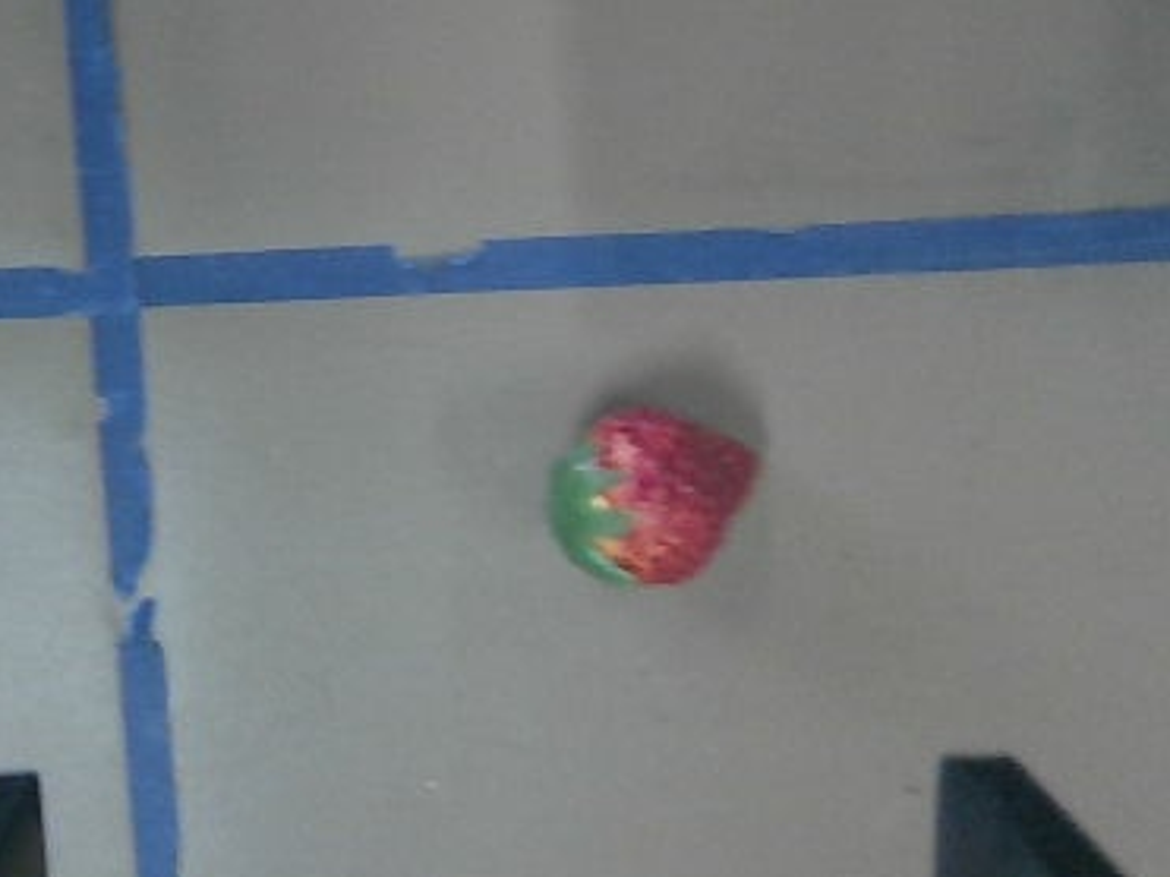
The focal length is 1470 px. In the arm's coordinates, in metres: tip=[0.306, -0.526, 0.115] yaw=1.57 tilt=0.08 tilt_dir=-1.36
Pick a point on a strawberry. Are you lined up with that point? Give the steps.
Strawberry: pixel (641, 503)
Spot straight below the gripper: (489, 497)
Offset right in the picture ≈ 0.026 m
Offset up in the picture ≈ 0.007 m
Picture right, in the arm's axes = (cos(yaw), sin(yaw)) = (cos(1.57), sin(1.57)) = (0.001, 1.000)
Picture up, in the arm's axes = (-sin(yaw), cos(yaw)) = (-1.000, 0.001)
Move = offset right * picture right + offset up * picture up = 0.026 * (0.001, 1.000) + 0.007 * (-1.000, 0.001) = (-0.007, 0.026) m
Goal = tip + move = (0.306, -0.526) + (-0.007, 0.026) = (0.299, -0.500) m
Distance to move = sqrt((-0.007)^2 + 0.026^2) = 0.027 m
Lined up (within 0.02 m)? 0.027 >= 0.02, so no
